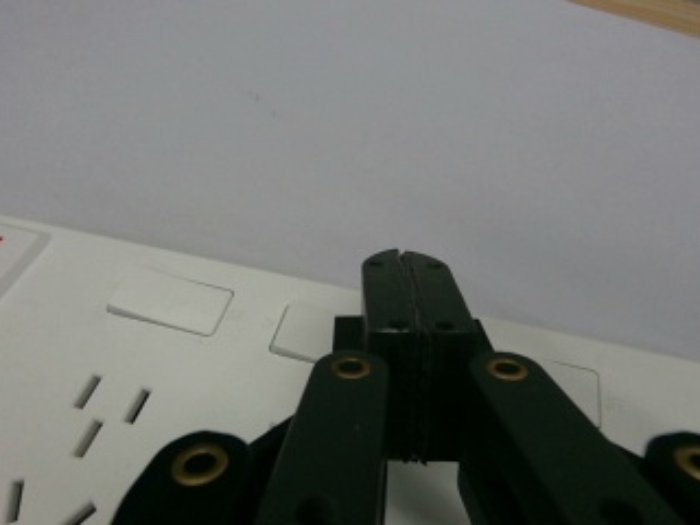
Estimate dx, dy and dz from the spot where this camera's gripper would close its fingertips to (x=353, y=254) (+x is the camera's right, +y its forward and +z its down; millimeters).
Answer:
(-10, 46, -11)

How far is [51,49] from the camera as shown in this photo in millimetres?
250

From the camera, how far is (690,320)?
0.138 m

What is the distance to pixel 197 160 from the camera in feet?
0.624

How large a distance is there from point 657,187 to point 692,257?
33mm

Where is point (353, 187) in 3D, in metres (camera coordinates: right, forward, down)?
(0.001, 0.178, -0.028)

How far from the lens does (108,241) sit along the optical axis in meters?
0.132

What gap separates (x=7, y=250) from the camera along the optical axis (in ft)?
0.426

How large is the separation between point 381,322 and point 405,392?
0.012 m

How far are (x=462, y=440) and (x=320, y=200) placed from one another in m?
0.117

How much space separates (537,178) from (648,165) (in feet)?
0.149

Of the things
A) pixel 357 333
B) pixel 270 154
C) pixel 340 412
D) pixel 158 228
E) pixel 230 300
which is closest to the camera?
pixel 340 412

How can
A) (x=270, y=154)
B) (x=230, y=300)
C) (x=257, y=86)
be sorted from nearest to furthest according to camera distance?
(x=230, y=300) → (x=270, y=154) → (x=257, y=86)

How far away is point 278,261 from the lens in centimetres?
15.7

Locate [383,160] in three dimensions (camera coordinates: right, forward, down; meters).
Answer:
(0.013, 0.187, -0.040)

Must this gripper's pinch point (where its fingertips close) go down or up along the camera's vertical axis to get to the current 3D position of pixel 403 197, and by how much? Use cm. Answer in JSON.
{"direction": "up", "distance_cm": 3.2}

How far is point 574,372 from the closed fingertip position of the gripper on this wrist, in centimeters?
4.2

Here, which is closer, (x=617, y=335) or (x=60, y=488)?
(x=60, y=488)

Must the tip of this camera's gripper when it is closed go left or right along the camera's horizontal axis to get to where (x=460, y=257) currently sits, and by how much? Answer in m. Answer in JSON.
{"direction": "right", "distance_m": 0.025}

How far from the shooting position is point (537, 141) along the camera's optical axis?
0.628 ft

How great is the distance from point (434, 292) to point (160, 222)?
120 mm

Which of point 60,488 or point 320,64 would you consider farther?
point 320,64

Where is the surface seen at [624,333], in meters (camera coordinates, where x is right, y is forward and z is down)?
(0.080, 0.136, 0.021)

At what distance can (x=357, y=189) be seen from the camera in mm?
177

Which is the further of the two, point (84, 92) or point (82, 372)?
point (84, 92)

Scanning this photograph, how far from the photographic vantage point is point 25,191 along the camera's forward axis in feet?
0.598

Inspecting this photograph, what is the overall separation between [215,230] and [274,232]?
21mm
